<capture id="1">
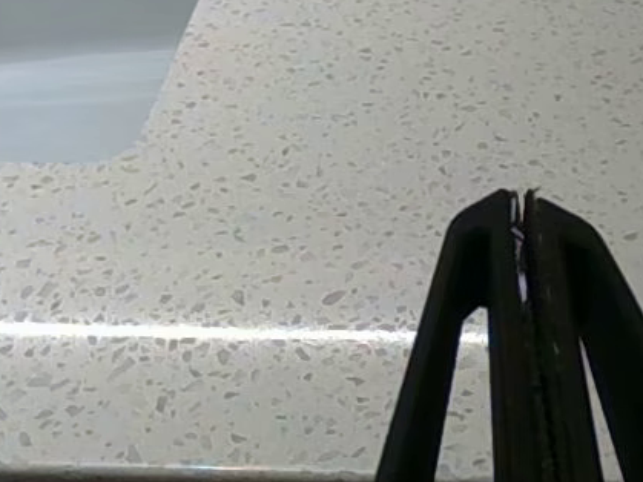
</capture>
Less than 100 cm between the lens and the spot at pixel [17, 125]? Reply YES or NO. YES
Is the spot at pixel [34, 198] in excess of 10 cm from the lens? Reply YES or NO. YES
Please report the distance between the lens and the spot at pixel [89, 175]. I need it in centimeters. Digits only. 33.3
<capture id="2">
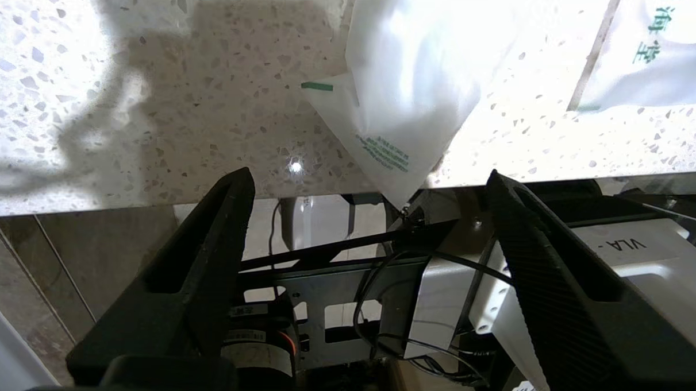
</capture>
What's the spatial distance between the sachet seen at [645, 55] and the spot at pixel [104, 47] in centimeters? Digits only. 19.9
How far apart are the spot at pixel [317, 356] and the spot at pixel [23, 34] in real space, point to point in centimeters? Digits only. 34.5
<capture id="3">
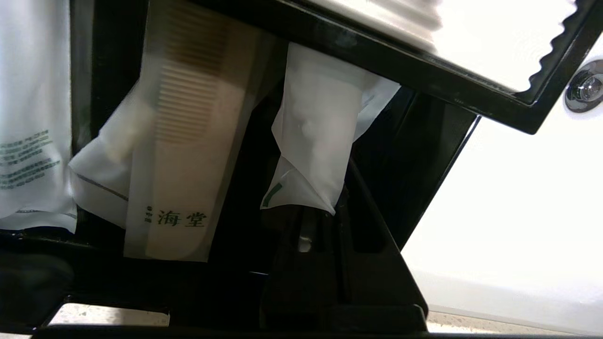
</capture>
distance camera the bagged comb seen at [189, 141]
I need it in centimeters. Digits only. 12.0
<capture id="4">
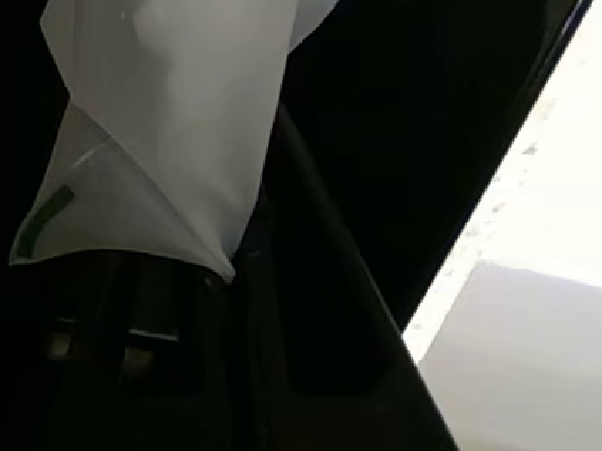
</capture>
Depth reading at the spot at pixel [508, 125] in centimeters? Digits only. 12.9
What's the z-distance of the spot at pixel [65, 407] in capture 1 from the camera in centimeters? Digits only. 25.8
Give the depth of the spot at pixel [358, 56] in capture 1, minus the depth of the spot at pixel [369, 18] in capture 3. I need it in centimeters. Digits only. 30.2
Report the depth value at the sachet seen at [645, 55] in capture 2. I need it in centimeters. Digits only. 15.1
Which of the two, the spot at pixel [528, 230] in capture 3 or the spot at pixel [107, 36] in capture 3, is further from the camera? spot at pixel [528, 230] in capture 3
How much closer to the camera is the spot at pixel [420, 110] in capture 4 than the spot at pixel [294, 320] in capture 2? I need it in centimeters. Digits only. 18.8
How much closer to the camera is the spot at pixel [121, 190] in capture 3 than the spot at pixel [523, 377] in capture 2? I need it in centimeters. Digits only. 26.2
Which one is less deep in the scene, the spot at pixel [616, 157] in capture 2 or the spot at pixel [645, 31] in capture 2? spot at pixel [645, 31] in capture 2
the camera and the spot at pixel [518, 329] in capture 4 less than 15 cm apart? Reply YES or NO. NO
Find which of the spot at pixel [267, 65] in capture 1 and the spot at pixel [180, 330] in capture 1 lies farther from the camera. spot at pixel [267, 65] in capture 1
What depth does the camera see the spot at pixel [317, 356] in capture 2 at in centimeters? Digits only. 37.5
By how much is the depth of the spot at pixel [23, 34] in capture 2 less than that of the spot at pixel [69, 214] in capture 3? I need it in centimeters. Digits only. 2.3
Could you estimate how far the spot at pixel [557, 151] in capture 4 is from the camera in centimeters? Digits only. 36.9
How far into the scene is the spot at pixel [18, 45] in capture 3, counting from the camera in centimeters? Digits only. 9.3
